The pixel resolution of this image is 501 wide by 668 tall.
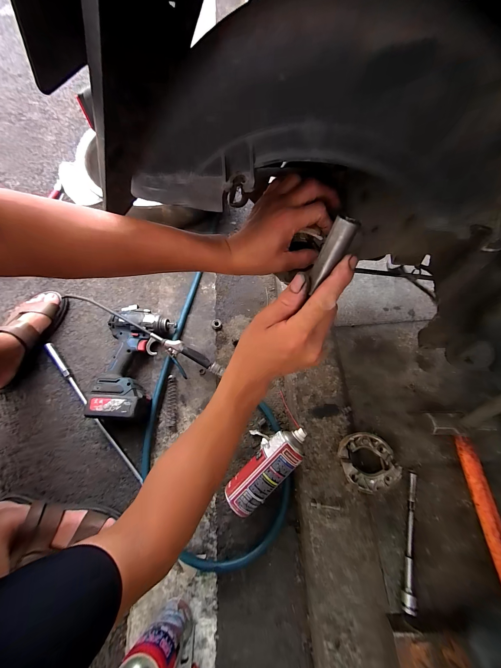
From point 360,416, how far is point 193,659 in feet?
1.636

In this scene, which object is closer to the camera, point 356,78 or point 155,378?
point 356,78

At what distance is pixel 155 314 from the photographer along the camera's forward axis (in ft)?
1.924

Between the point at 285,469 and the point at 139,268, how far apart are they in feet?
1.325

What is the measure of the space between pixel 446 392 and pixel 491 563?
0.276 m

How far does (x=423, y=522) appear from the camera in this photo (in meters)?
0.441

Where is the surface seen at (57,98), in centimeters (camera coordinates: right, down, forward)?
(-73.5, -89.5, 93.4)

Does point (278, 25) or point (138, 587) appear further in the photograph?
point (138, 587)

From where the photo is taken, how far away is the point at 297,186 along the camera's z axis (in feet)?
0.944

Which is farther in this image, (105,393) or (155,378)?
(155,378)

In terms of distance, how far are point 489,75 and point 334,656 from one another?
69.7 centimetres

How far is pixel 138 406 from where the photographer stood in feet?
1.765

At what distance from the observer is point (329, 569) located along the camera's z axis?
1.360 ft

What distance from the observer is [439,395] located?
516 millimetres

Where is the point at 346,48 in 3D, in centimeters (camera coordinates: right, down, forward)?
(6.2, -18.4, 15.9)

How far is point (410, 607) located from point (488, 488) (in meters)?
0.230

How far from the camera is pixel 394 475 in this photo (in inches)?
17.21

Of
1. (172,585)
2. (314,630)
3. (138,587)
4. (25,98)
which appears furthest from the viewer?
(25,98)

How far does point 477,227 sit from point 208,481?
1.239ft

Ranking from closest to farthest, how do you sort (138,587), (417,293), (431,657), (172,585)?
1. (138,587)
2. (431,657)
3. (172,585)
4. (417,293)

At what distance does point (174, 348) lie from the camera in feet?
1.836

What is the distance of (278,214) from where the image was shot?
0.946ft

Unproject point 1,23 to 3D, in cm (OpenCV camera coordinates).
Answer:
(-114.9, -143.3, 113.4)
